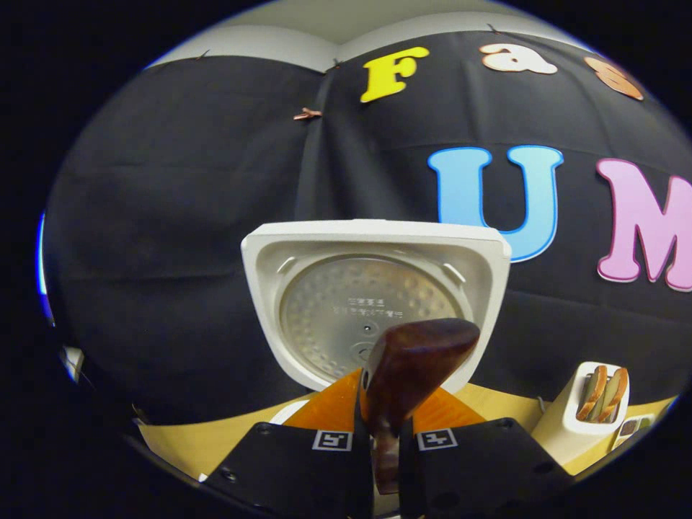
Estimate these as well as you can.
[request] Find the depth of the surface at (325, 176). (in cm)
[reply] around 75.1 centimeters
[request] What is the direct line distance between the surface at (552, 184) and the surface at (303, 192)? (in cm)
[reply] around 75.0 centimeters
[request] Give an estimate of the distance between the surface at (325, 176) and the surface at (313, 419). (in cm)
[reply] around 78.5 centimeters
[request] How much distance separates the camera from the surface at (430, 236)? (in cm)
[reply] around 15.3 centimeters
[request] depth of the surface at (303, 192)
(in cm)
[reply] around 78.3 centimeters
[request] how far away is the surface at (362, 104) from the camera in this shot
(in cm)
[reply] around 61.1 centimeters
